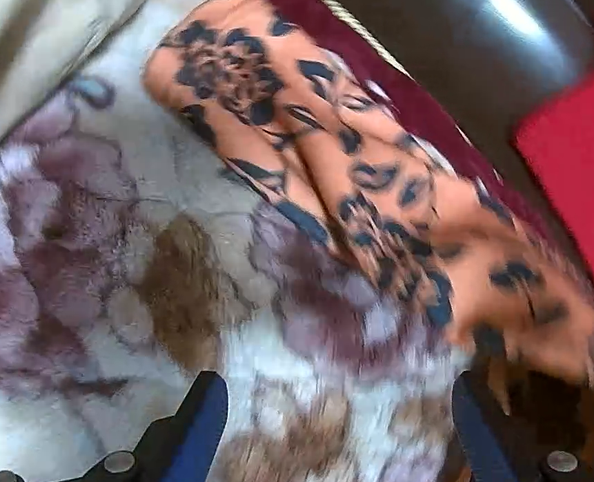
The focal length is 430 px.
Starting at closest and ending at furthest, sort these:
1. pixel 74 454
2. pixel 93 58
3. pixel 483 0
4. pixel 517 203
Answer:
pixel 74 454, pixel 93 58, pixel 483 0, pixel 517 203

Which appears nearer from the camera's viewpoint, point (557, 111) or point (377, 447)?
point (377, 447)

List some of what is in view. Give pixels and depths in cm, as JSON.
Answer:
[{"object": "blanket", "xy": [76, 235], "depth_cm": 16.5}]

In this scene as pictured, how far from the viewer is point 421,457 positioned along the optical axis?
20.7 cm

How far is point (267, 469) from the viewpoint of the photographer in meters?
0.170

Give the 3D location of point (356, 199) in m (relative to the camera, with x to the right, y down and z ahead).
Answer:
(0.030, -0.021, 0.213)

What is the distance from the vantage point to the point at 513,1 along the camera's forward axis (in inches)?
10.73

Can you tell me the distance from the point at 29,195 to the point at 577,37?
1.337 feet

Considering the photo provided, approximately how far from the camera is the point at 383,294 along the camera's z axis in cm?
23.0

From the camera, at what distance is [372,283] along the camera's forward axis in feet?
0.750

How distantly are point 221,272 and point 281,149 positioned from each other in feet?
0.224

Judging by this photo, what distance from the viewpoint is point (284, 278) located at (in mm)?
206

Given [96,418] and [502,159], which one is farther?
[502,159]

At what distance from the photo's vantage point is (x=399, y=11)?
296 millimetres

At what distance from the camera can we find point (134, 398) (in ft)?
0.508

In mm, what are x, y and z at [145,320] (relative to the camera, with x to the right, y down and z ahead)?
(-64, 32, 169)

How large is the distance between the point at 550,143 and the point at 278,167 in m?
0.253

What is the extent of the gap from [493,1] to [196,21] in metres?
0.233
